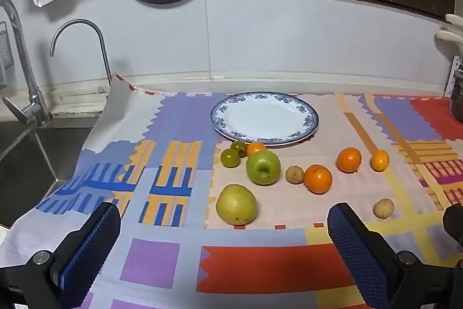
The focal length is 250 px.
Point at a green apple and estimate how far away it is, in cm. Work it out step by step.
Pixel: (264, 166)
Endpoints: (246, 167), (281, 167)
Size in the image = 281 − 246 = 35 px
Physical size ≈ 4.8 cm
Distance = focal length × physical size / size in the image = 250 × 4.8 / 35 = 34.3 cm
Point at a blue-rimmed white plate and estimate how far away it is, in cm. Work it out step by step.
Pixel: (275, 119)
Endpoints: (212, 110), (317, 126)
Size in the image = √((317 − 212)² + (126 − 110)²) = 106 px
Physical size ≈ 21.7 cm
Distance = focal length × physical size / size in the image = 250 × 21.7 / 106 = 51.2 cm
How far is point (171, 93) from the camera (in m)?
0.62
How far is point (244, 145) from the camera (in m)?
0.41
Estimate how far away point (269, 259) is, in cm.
25.2
